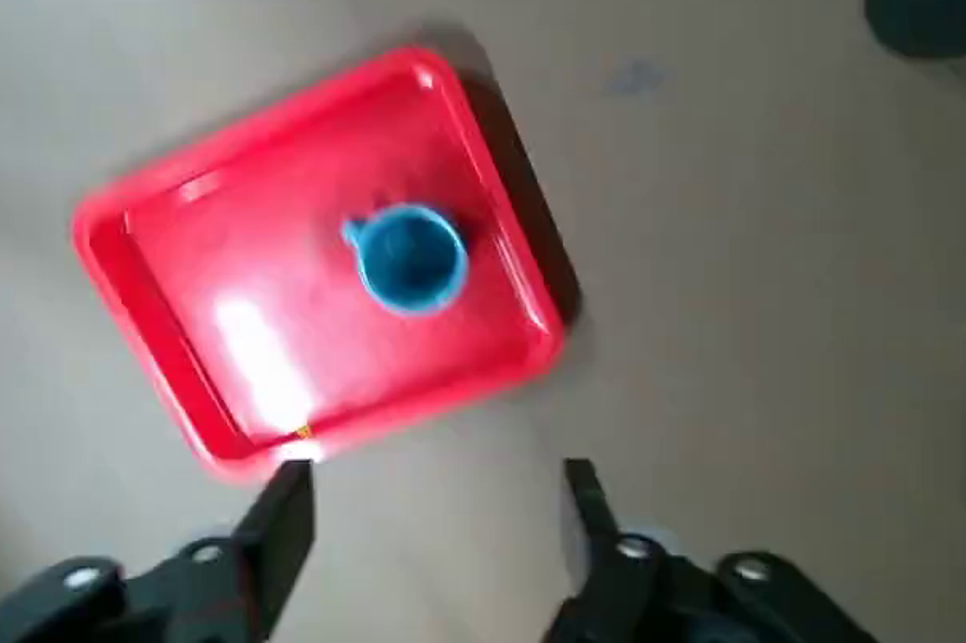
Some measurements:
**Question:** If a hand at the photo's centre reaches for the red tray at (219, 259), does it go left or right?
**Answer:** left

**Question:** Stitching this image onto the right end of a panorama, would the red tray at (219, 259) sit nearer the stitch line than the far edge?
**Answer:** yes

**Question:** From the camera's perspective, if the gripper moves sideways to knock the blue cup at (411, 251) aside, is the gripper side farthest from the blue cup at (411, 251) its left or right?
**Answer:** right

